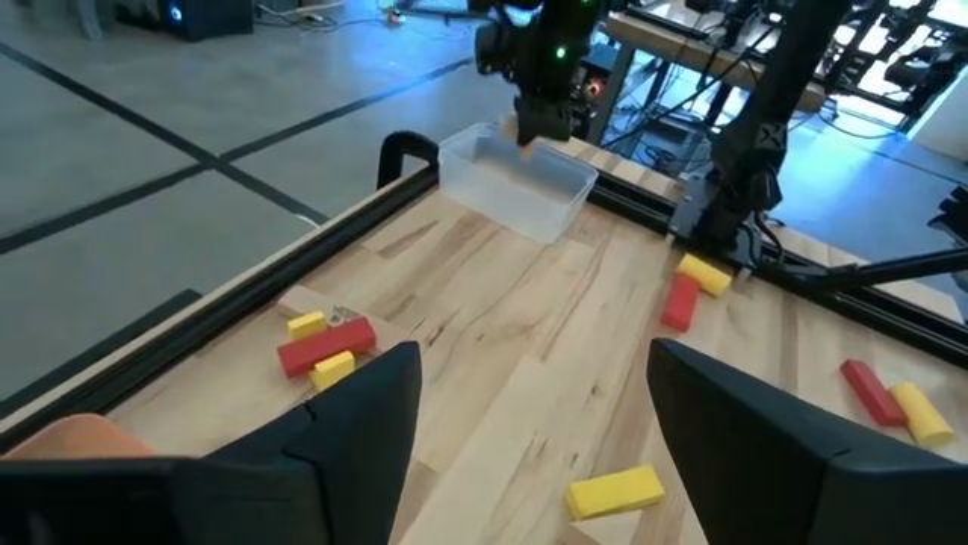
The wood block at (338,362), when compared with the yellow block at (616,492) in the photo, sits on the left.
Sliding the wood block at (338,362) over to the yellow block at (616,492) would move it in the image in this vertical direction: down.
